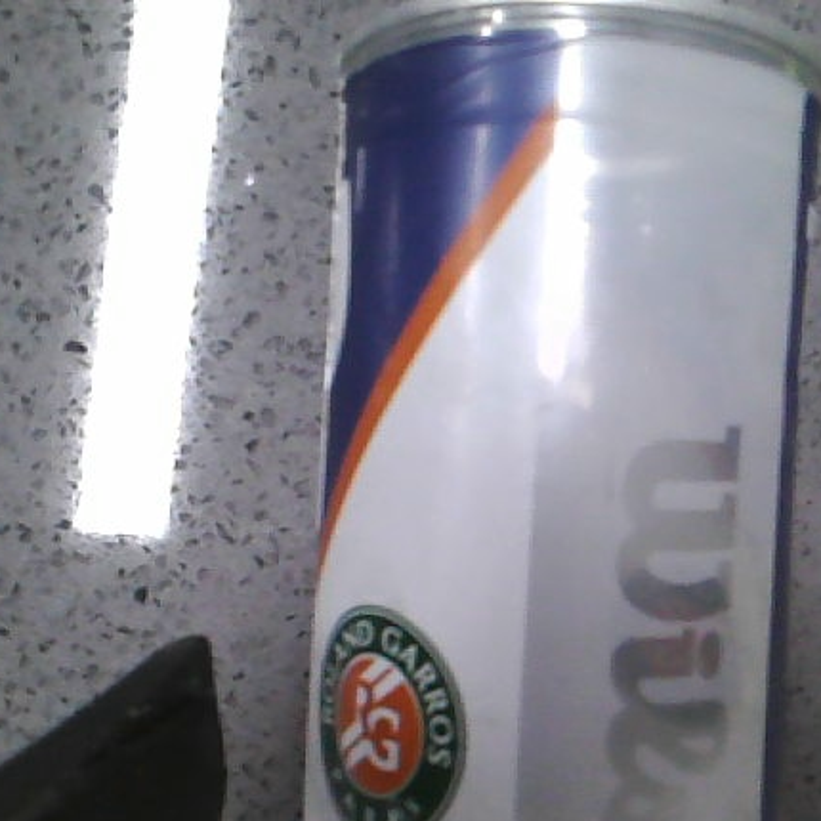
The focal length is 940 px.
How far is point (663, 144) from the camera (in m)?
0.10
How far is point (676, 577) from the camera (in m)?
0.10
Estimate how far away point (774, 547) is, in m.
0.11
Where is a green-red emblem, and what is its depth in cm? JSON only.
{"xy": [392, 726], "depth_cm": 10.0}
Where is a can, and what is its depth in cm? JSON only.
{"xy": [560, 380], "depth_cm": 9.5}
